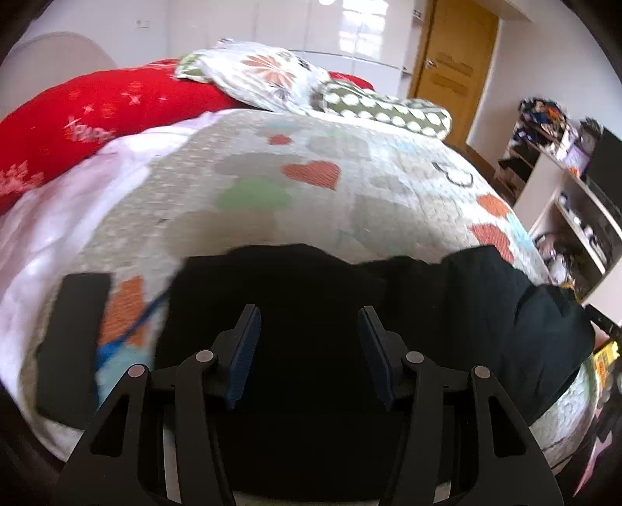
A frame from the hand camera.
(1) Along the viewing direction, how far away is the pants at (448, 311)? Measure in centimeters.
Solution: About 16.1 cm.
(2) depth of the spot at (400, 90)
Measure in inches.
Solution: About 81.2 in.
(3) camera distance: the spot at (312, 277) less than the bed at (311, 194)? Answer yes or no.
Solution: Yes.
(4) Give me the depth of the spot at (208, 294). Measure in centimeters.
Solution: About 15.2 cm.
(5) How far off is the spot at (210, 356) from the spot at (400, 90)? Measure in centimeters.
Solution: About 292.3 cm.
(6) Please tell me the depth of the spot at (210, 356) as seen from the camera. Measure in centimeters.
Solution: About 7.3 cm.
